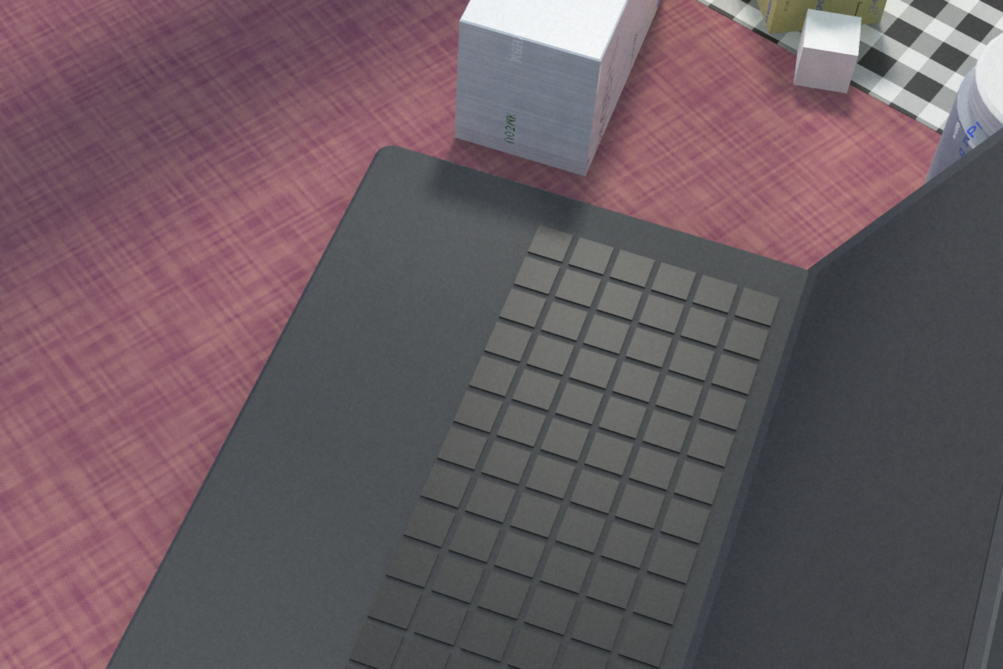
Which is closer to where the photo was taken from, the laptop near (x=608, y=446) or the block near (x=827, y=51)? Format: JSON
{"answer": "laptop"}

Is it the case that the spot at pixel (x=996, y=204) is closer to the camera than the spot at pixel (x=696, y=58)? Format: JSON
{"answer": true}

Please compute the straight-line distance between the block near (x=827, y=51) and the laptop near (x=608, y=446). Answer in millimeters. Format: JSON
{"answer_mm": 243}

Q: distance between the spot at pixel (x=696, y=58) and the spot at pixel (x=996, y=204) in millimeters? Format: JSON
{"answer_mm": 256}

